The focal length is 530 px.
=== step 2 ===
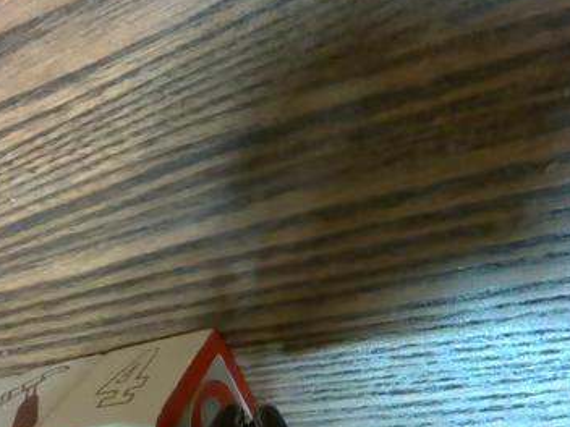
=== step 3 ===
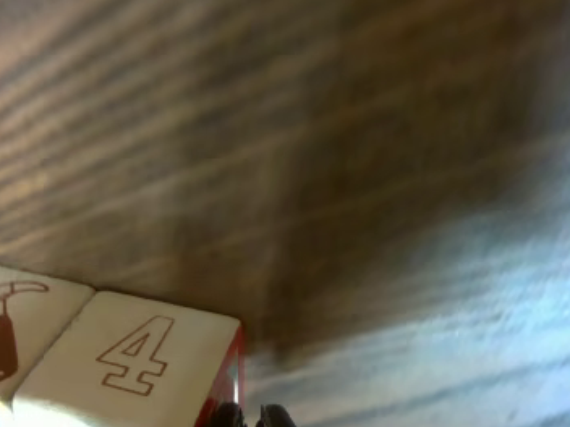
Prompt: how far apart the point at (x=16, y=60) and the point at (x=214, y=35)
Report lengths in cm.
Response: The point at (x=214, y=35) lies at a distance from the point at (x=16, y=60) of about 3.5 cm.

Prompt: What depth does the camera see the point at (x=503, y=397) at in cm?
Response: The distance between the camera and the point at (x=503, y=397) comes out to 9.3 cm.

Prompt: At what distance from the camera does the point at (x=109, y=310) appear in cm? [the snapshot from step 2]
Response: The range from the camera to the point at (x=109, y=310) is 11.4 cm.

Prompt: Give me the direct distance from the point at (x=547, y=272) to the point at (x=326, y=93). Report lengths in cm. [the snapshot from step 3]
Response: The distance of the point at (x=547, y=272) from the point at (x=326, y=93) is about 4.2 cm.

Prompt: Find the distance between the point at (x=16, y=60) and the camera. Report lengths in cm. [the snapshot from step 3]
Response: Along the camera's viewing axis, the point at (x=16, y=60) is 8.4 cm out.

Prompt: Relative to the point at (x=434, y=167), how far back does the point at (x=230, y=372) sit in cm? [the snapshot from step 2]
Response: The offset in depth of the point at (x=230, y=372) relative to the point at (x=434, y=167) is 2.1 cm.

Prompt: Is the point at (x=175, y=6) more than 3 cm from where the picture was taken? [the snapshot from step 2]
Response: yes

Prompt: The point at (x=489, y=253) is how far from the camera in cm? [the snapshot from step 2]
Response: Along the camera's viewing axis, the point at (x=489, y=253) is 8.9 cm out.

